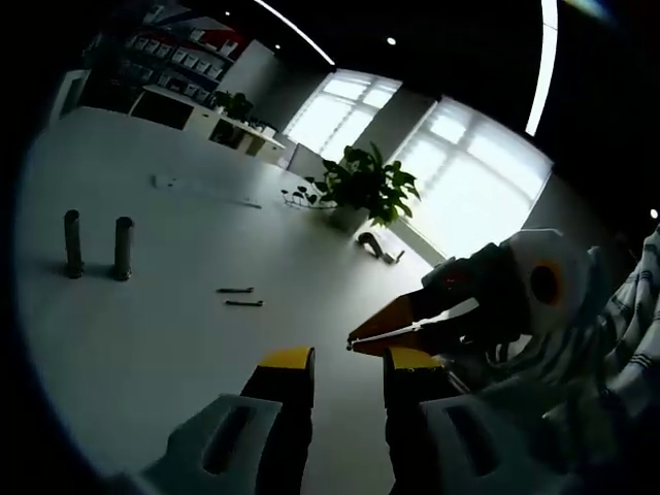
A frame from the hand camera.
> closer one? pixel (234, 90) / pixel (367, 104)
Pixel (367, 104) is closest.
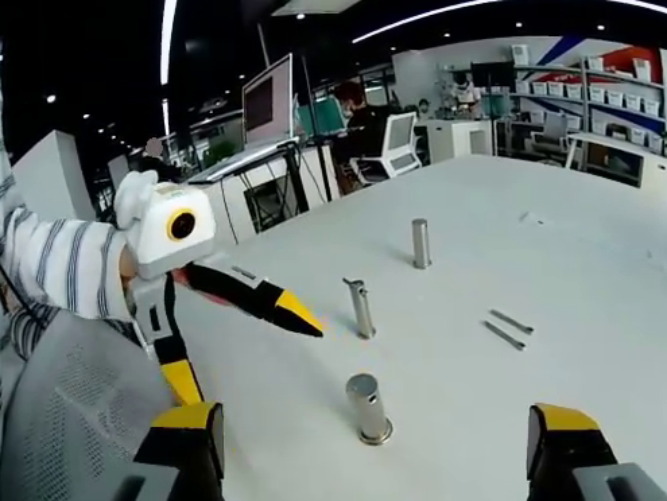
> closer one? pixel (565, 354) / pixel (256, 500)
Pixel (256, 500) is closest.
